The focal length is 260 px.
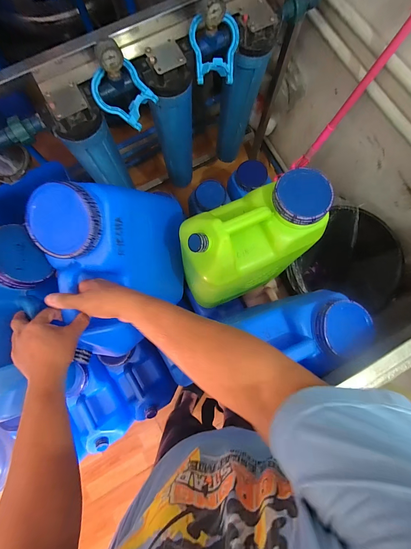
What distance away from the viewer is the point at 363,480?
0.562ft

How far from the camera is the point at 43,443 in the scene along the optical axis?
12.93 inches

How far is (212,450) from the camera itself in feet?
1.158

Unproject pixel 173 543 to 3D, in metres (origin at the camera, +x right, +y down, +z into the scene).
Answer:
(-0.027, 0.226, 0.218)

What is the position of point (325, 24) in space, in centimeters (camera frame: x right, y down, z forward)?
(37.0, -76.9, 80.0)

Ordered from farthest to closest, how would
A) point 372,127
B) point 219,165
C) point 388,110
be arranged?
point 219,165, point 372,127, point 388,110

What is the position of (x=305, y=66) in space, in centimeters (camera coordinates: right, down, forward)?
(38.6, -80.1, 100.0)

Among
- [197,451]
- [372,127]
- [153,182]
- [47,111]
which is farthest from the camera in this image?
[153,182]

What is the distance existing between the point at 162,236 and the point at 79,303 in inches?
11.79

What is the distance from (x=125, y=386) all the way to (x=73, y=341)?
0.610 m

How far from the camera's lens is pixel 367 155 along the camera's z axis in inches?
37.53

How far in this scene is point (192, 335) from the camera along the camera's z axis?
0.309 m

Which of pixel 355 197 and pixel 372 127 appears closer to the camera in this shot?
pixel 372 127

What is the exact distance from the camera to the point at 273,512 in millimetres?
219

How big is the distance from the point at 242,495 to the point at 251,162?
3.256 feet

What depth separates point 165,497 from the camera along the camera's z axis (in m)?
0.271

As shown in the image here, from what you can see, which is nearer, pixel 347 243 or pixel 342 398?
pixel 342 398

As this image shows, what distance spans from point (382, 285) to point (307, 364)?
1.768ft

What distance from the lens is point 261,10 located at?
62.0 cm

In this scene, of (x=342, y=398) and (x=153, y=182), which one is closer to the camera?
(x=342, y=398)

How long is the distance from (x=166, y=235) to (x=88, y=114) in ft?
1.086

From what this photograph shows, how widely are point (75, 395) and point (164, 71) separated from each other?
0.970 meters

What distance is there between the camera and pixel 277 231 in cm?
55.9
